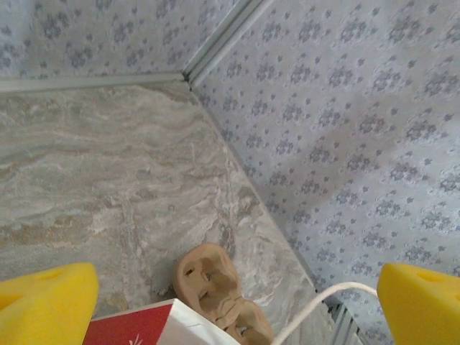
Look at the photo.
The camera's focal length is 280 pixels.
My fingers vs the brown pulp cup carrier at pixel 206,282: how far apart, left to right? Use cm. left 5.0
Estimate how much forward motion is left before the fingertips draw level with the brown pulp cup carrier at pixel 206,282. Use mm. 280
